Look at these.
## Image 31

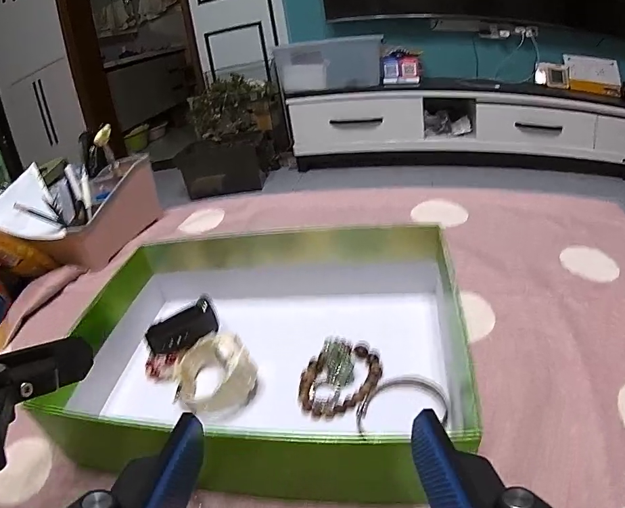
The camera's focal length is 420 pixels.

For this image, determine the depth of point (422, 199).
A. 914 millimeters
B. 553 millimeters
B. 553 millimeters

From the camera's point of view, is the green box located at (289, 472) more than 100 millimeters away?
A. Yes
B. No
A. Yes

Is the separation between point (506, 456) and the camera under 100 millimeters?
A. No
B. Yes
A. No

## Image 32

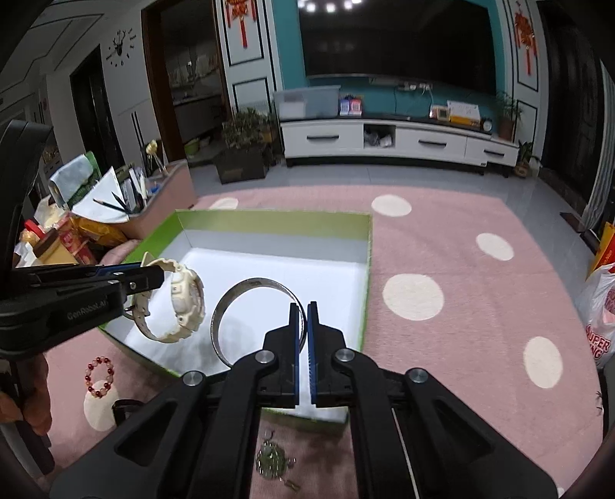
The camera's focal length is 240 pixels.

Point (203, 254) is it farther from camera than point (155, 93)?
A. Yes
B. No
B. No

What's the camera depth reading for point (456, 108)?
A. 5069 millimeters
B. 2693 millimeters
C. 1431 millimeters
C. 1431 millimeters

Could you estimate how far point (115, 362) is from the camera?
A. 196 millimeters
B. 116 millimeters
A. 196 millimeters

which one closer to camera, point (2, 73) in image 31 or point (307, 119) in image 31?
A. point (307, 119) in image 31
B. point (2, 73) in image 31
A. point (307, 119) in image 31

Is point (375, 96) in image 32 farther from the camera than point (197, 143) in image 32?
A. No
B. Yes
A. No

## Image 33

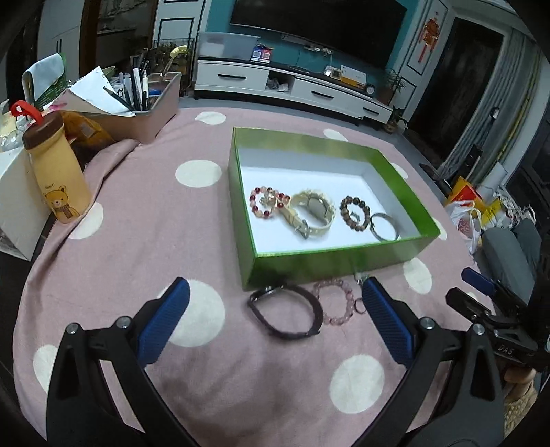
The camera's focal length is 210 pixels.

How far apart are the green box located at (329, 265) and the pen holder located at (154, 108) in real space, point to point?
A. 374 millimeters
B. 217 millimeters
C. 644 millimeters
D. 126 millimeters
A. 374 millimeters

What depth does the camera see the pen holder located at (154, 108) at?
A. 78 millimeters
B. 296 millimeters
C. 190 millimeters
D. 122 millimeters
B. 296 millimeters

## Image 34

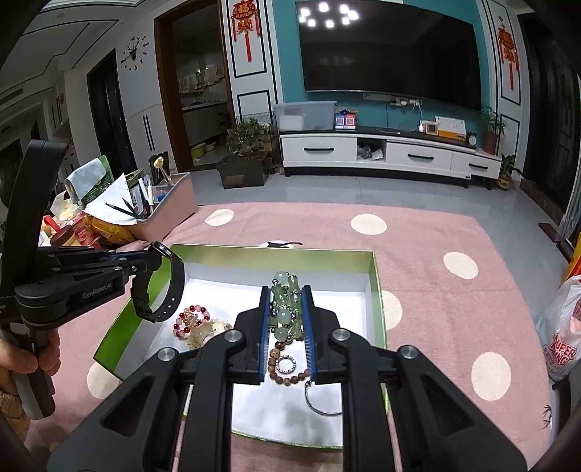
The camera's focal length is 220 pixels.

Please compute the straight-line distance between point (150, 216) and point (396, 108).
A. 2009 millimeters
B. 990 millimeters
A. 2009 millimeters

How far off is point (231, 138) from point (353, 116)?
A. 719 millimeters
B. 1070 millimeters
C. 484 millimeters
B. 1070 millimeters

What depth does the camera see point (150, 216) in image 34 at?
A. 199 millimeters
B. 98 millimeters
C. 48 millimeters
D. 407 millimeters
D. 407 millimeters

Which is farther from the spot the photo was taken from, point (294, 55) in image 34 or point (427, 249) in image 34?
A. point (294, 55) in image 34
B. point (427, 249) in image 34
A. point (294, 55) in image 34

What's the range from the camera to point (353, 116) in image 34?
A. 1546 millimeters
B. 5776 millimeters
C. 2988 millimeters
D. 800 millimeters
A. 1546 millimeters

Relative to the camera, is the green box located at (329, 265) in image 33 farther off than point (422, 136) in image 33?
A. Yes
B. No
B. No

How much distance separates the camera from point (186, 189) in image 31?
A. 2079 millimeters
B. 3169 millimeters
A. 2079 millimeters

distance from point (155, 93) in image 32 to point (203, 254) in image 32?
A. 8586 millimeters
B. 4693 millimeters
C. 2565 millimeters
C. 2565 millimeters

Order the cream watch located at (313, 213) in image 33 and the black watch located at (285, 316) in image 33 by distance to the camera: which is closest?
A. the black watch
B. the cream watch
A. the black watch

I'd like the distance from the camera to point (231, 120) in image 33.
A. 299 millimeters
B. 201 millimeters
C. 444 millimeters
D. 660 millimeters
C. 444 millimeters

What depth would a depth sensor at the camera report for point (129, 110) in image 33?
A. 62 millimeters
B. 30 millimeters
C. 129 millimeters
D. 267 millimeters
D. 267 millimeters

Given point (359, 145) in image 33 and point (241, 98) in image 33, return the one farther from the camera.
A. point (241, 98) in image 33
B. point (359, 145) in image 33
A. point (241, 98) in image 33

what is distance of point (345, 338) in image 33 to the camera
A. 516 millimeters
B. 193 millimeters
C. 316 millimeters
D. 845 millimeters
B. 193 millimeters

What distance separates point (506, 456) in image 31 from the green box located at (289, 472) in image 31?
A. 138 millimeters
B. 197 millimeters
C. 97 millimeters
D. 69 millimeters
A. 138 millimeters

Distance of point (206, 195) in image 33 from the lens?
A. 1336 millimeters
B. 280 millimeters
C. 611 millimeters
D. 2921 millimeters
B. 280 millimeters

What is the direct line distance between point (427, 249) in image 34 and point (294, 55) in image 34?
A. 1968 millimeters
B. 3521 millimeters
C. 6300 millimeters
A. 1968 millimeters

